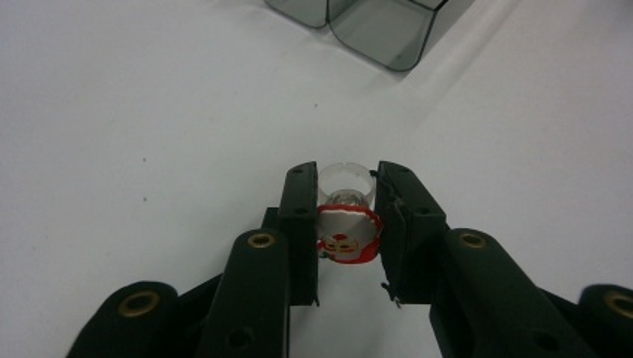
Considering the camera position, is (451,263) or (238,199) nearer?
(451,263)

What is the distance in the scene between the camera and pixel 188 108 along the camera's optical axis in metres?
0.176

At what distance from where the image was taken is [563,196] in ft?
0.497

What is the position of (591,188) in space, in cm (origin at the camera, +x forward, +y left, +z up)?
(15.3, -13.3, -0.5)

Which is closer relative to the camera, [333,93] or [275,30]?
[333,93]

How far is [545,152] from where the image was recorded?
0.532 feet

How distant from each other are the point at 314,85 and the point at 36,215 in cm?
15.0

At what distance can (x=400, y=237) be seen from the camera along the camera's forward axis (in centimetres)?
7.8

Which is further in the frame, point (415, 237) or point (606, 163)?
point (606, 163)

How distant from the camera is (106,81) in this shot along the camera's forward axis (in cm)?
18.6

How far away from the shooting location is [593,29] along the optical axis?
204mm

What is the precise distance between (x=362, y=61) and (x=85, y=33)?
176 mm

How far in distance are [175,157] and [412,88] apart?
133 mm

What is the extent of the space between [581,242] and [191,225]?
0.173 metres

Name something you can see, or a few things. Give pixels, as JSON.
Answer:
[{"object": "small red-and-white Santa ring", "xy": [347, 230]}]

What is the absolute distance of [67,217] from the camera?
0.147 m

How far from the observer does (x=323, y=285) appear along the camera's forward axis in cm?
13.3

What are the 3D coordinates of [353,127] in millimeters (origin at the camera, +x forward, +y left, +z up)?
(169, -20, 27)
